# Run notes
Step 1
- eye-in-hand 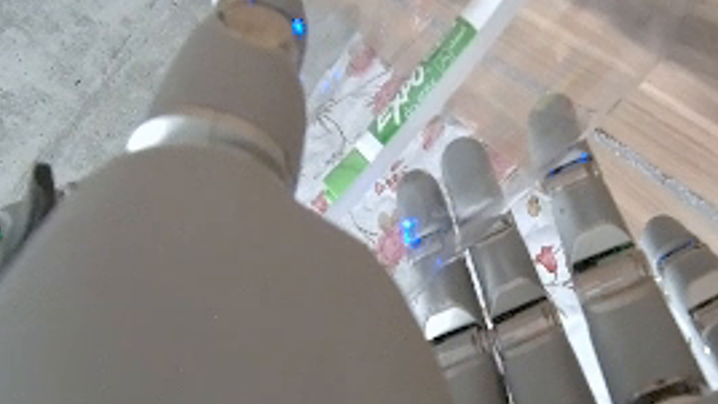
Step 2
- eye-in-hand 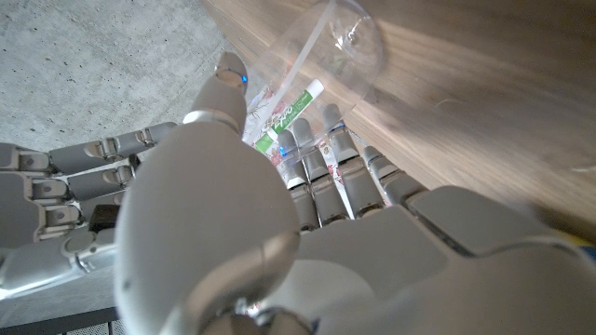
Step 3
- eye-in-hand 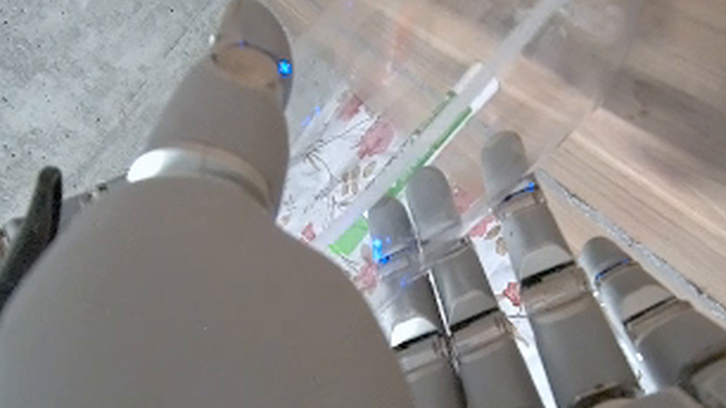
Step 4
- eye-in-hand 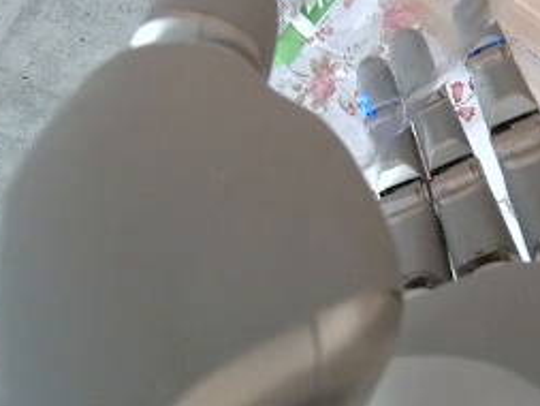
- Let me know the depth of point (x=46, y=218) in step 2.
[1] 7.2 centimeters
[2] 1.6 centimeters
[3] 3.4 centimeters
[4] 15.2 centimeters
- 4
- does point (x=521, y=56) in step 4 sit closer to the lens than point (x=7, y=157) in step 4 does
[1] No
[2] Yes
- 2
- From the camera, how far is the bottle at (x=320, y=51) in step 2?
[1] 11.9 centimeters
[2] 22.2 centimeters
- 1
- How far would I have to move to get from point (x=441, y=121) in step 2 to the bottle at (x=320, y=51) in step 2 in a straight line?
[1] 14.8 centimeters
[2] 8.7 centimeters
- 2
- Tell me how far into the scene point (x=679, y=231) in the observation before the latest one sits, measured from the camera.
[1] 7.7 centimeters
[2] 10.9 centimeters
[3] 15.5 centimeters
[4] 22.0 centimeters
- 4
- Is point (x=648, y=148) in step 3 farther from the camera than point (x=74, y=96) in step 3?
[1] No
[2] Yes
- 1
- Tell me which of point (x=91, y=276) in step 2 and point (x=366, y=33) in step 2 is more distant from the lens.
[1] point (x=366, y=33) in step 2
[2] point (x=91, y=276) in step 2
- 2
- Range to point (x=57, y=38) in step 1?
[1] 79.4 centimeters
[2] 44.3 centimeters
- 1
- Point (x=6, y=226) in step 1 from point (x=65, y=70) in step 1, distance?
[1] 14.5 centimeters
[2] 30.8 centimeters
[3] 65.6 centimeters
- 3
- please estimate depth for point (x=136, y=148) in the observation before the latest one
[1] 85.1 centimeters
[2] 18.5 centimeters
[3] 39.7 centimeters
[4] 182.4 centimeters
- 1
